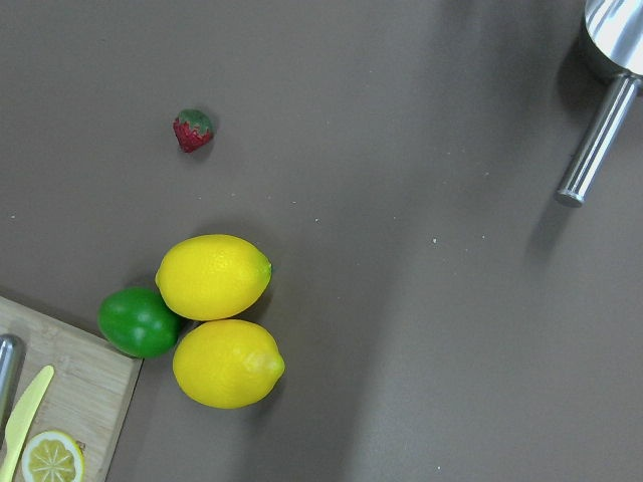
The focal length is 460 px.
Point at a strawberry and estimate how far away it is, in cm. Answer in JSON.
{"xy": [193, 126], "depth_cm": 38.4}
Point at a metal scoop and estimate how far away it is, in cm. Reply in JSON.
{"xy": [610, 40], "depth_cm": 32.1}
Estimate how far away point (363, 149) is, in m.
0.384
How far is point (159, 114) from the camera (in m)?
0.421
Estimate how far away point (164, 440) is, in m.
0.401
